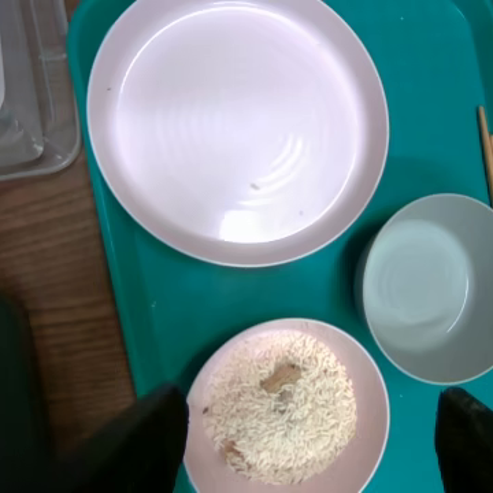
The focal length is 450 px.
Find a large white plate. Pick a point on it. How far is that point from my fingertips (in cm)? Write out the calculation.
Where the fingertips would meet: pixel (309, 405), depth ~ 9.5 cm
Large white plate: pixel (237, 111), depth ~ 29.1 cm
Forward = object depth - fingertip depth = 29.1 - 9.5 = 19.6 cm
Right of the fingertips ~ -4.9 cm
Down from the fingertips ~ -12.3 cm
Total distance = sqrt(forward**2 + right**2 + down**2) = sqrt(19.6**2 + (-4.9)**2 + (-12.3)**2) = 23.7 cm
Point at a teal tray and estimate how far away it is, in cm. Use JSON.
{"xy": [189, 300], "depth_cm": 28.1}
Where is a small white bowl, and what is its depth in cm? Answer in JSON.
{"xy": [441, 286], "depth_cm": 32.6}
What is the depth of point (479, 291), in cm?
32.2
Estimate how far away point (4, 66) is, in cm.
25.8
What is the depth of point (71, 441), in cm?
26.3
